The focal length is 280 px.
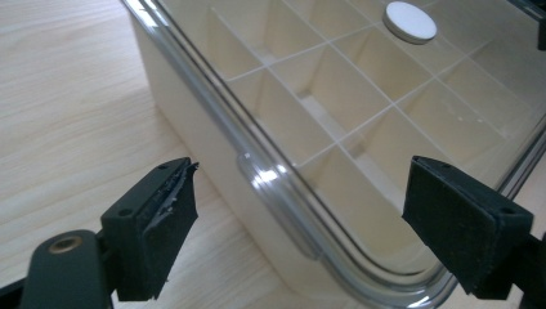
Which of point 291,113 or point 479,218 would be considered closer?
point 479,218

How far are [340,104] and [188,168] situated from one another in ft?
0.49

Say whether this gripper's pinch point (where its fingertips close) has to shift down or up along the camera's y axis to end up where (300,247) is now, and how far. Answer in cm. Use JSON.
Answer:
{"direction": "down", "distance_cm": 2.4}

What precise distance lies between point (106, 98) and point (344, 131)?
174 mm

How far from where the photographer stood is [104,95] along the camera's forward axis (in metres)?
0.19

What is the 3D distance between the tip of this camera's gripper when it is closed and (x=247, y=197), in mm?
34

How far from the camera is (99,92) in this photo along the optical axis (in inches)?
7.49

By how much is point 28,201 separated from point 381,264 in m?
0.17

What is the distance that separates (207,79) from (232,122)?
23 mm

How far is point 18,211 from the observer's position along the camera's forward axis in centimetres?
14.4

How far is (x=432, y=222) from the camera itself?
83 millimetres

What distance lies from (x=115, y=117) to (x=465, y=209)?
194 millimetres

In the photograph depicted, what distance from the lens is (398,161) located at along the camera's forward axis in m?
0.19

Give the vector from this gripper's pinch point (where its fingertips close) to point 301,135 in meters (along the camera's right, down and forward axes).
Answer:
(0.008, -0.019, 0.058)

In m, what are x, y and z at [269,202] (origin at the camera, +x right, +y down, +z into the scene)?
(-0.001, 0.017, 0.099)

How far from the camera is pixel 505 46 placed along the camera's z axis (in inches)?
10.00

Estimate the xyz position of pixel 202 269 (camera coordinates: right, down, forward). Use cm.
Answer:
(-3.8, 6.2, 15.0)

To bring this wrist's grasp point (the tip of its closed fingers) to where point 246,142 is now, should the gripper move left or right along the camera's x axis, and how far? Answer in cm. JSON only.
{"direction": "left", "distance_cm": 1.9}

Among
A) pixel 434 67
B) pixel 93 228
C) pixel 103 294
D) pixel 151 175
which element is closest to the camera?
pixel 103 294

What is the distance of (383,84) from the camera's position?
0.782ft

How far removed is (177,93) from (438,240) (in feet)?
0.42

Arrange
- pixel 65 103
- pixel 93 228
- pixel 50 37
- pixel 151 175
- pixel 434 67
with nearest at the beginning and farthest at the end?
pixel 151 175, pixel 93 228, pixel 65 103, pixel 50 37, pixel 434 67

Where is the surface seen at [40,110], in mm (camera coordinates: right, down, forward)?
(-146, -28, 174)

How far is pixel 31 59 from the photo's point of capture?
19.0 cm

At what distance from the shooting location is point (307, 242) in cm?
9.2

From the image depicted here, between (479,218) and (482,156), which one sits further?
(482,156)
